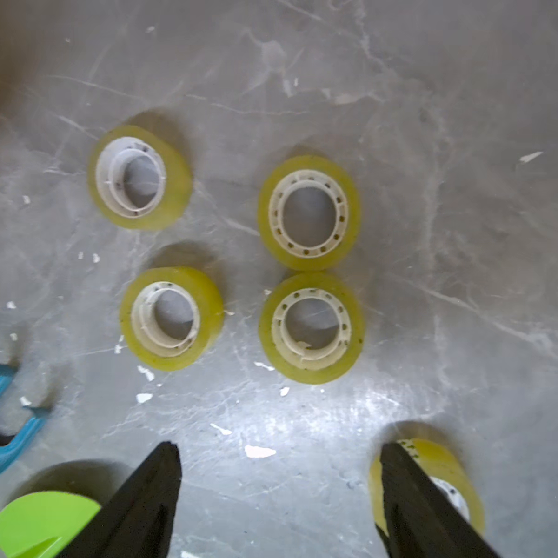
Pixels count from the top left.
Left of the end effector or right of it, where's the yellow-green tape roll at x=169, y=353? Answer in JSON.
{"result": "left"}
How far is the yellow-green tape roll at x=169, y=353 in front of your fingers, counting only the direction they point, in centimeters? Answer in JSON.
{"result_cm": 6.3}
